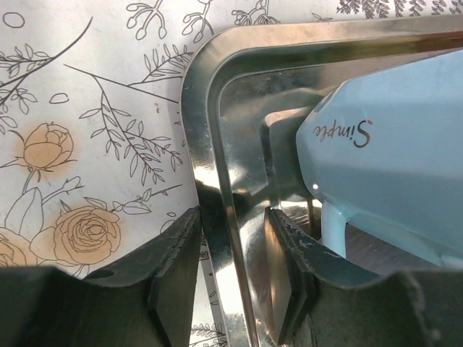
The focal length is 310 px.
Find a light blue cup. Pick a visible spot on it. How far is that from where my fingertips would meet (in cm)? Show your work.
Where the fingertips would meet: pixel (237, 216), depth ≈ 14.9 cm
Light blue cup: pixel (422, 140), depth ≈ 9.3 cm
Forward = object depth − fingertip depth = 9.3 − 14.9 = -5.6 cm
Right of the fingertips ≈ 5.6 cm
Down from the fingertips ≈ -3.0 cm
Distance = √(forward² + right² + down²) = √((-5.6)² + 5.6² + (-3.0)²) = 8.5 cm
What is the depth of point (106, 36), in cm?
12.6
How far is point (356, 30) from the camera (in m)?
0.165
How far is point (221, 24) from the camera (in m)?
0.146
